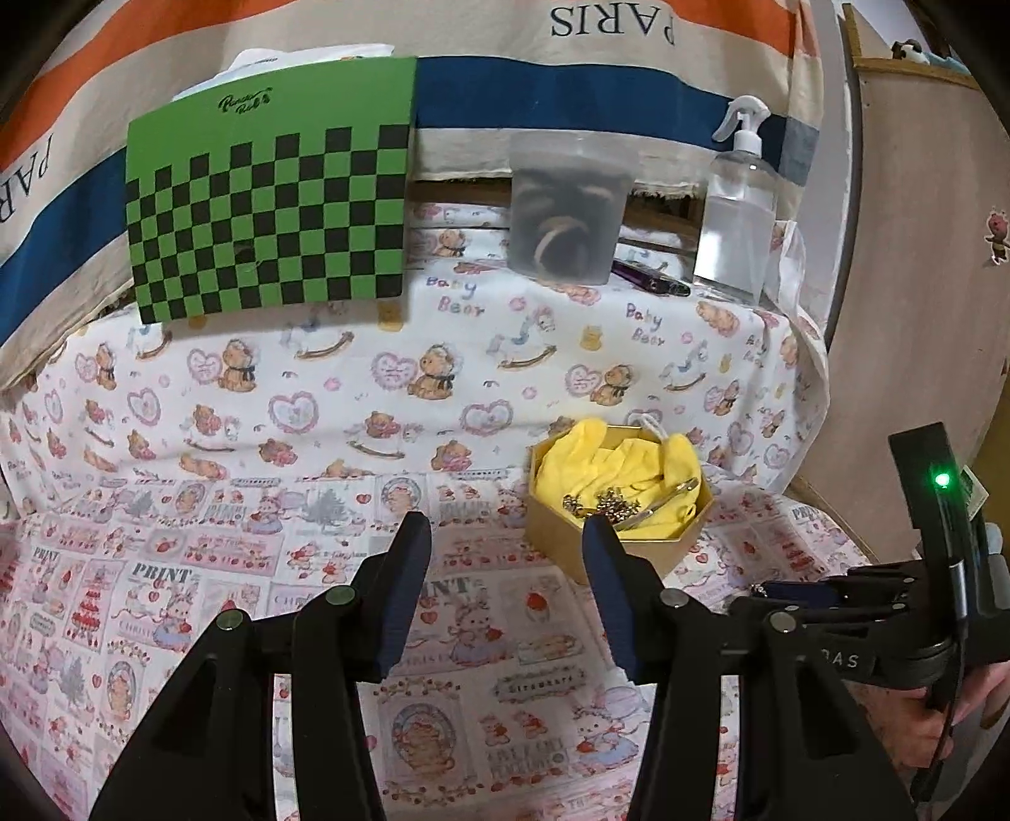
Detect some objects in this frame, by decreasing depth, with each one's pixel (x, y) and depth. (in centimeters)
- clear spray bottle: [733, 256], 29.1 cm
- yellow cloth: [642, 470], 26.7 cm
- translucent plastic container: [570, 192], 21.5 cm

